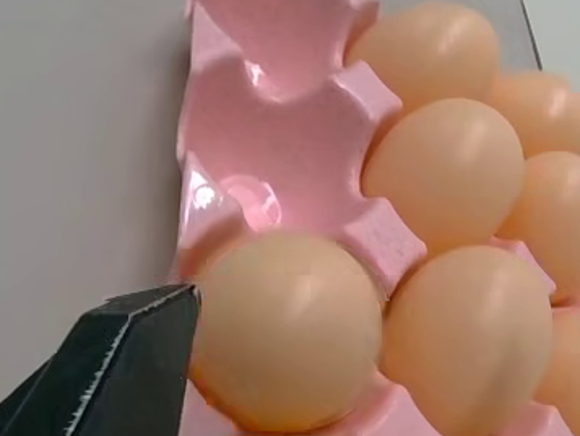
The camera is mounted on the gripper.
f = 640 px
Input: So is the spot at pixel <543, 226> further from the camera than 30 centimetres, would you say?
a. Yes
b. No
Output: b
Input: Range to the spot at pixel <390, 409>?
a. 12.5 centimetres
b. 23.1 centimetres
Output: a
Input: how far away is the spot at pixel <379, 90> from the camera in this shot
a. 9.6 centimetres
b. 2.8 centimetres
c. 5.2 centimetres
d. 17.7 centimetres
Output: d
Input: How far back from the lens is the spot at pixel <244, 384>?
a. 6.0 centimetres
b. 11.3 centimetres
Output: b
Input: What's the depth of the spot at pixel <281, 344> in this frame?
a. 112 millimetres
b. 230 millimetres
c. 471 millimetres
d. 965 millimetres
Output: a
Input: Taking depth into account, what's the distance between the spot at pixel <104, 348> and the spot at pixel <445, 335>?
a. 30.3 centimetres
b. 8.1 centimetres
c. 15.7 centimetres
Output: b
